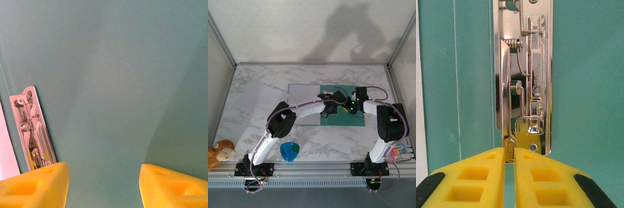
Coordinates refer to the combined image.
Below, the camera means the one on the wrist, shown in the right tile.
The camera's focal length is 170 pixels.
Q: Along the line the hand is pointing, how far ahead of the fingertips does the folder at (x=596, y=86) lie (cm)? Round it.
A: About 3 cm.
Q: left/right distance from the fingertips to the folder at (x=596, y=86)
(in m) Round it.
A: 0.05 m right.
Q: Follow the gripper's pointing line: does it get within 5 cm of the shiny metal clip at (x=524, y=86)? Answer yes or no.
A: Yes.
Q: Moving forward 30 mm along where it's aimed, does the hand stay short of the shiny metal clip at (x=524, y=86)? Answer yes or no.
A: No.
